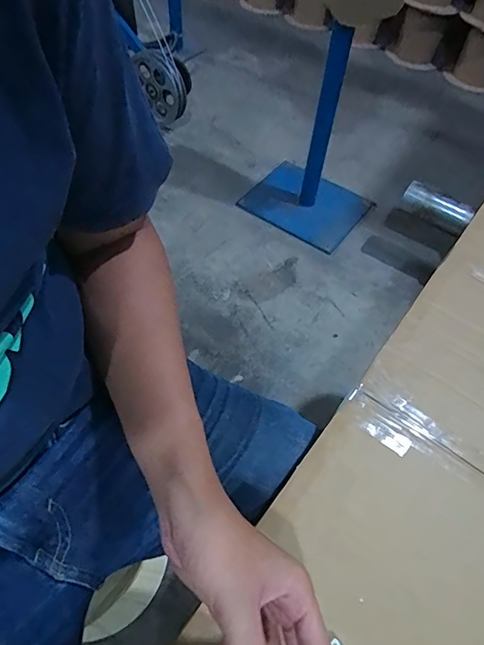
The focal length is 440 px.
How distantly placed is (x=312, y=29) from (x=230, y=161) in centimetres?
98.6

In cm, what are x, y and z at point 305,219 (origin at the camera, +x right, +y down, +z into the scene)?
(25.1, -40.8, 173.6)

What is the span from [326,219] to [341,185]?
28.0cm

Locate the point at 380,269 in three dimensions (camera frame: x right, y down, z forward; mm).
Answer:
(526, -202, 1659)

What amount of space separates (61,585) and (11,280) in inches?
10.46

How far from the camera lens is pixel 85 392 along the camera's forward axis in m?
0.38

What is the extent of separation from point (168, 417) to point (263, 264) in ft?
4.33

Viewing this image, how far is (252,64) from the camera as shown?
7.756ft

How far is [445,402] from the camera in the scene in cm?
52.1

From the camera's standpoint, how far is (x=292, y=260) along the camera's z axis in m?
1.64

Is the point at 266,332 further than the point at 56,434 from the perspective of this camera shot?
Yes

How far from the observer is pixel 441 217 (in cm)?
145.9

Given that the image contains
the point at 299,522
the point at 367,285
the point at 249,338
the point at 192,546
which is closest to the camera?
the point at 192,546

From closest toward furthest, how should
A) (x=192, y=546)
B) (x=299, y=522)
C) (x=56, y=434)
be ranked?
(x=192, y=546)
(x=56, y=434)
(x=299, y=522)

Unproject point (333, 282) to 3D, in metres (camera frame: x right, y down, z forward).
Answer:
(0.336, -0.147, 1.603)

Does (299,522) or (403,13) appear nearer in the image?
(299,522)

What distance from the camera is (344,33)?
1.24 metres

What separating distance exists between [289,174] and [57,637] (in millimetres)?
1721

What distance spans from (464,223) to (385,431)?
3.812 feet

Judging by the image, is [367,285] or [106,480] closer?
[106,480]

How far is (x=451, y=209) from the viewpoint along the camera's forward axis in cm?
144.1

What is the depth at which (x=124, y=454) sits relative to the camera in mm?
405

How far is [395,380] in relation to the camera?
20.92 inches
